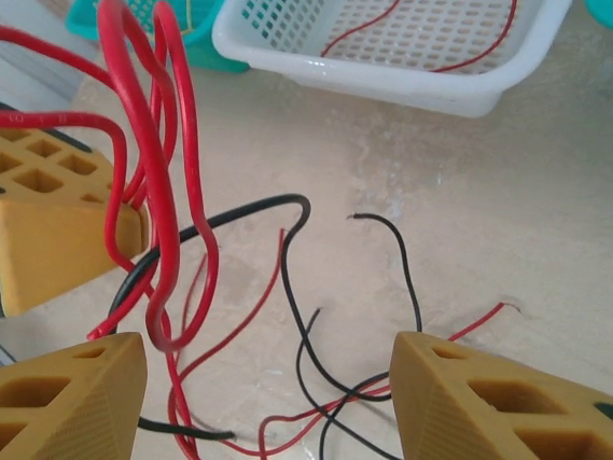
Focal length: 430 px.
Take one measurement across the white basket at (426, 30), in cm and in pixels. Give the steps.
Real size ≈ 25.8 cm
Edges: (213, 30), (557, 30)
Size in the image = 557 - 213 = 344 px
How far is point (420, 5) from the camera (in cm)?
40.2
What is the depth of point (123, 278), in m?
0.475
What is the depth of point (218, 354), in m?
0.385
